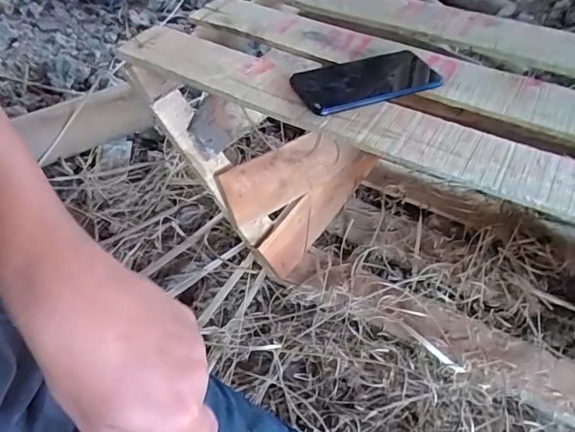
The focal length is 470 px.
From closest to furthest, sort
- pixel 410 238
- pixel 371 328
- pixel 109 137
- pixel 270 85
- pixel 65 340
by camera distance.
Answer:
pixel 65 340 → pixel 270 85 → pixel 371 328 → pixel 410 238 → pixel 109 137

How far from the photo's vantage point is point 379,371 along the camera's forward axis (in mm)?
628

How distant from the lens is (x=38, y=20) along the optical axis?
3.961ft

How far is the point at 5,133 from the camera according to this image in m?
0.286

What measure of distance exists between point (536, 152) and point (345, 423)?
15.58 inches

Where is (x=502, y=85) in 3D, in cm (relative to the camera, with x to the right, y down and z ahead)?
(23.8, -14.5, 52.4)

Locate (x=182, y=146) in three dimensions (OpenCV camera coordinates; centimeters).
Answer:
(-13.5, -8.9, 60.9)

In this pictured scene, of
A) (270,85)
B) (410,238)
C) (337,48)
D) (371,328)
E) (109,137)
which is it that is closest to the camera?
(270,85)

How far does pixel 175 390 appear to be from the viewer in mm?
249

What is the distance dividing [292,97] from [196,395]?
1.122 ft

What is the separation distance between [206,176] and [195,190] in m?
0.215

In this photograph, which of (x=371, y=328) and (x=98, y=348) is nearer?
(x=98, y=348)

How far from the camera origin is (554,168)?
442 millimetres

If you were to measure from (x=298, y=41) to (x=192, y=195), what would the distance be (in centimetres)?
34.4

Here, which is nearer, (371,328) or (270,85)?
(270,85)

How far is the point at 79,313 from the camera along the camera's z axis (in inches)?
9.06

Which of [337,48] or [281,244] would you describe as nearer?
[337,48]

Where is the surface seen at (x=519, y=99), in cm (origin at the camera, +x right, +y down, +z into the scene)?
(24.6, -12.3, 50.3)

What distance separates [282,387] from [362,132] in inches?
13.89

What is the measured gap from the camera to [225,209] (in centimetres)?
64.6

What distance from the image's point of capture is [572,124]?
48.3 cm

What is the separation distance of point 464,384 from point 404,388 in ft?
0.249

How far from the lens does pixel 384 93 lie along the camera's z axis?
50.3 cm
